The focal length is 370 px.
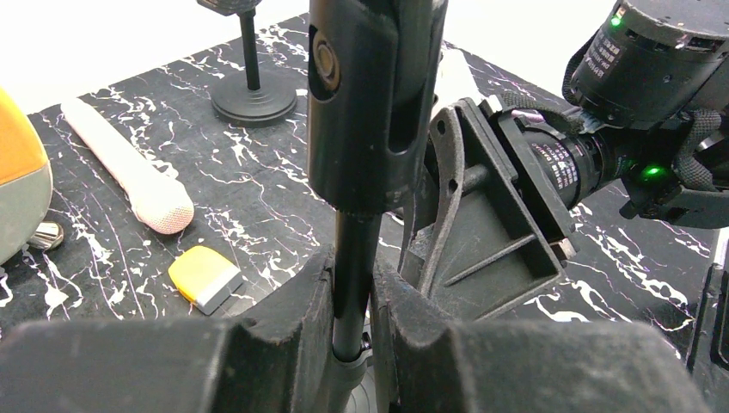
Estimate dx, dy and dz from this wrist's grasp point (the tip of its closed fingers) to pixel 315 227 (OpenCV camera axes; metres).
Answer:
(-0.042, 0.000, 0.235)

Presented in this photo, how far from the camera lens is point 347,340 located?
0.11 meters

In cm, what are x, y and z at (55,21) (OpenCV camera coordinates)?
(-35.1, -22.0, 42.7)

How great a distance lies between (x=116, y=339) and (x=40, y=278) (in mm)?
381

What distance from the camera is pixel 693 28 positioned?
15.9 centimetres

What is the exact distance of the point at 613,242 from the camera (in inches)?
16.58

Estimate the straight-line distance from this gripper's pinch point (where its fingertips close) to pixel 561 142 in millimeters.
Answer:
140

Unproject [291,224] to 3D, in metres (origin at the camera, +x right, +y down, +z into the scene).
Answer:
(-0.068, 0.014, 0.383)

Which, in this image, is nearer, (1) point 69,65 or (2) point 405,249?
(2) point 405,249

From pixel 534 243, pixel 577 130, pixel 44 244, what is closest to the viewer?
pixel 534 243

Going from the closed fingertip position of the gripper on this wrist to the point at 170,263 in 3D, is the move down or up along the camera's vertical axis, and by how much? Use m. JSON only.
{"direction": "down", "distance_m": 0.031}

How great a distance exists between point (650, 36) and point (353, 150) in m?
0.18

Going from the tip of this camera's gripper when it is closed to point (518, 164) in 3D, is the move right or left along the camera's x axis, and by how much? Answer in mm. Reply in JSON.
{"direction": "right", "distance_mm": 80}

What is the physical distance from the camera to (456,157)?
0.17 meters

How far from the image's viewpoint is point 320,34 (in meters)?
0.07

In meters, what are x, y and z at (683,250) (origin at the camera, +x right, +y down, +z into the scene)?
(0.380, 0.047, 0.427)

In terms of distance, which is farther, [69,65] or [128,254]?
[69,65]

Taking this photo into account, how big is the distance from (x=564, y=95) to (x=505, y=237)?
4.22 inches

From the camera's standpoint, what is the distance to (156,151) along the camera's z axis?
422 millimetres

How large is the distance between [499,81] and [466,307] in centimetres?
54.8

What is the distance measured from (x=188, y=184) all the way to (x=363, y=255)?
1.159 feet

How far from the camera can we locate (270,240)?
1.205 feet

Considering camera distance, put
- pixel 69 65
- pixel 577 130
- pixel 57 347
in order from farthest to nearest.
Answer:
pixel 69 65, pixel 577 130, pixel 57 347

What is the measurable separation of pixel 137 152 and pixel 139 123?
0.284 ft

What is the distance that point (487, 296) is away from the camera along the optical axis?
17.0cm

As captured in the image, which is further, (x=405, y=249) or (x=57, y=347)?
(x=405, y=249)

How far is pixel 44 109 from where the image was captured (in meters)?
0.44
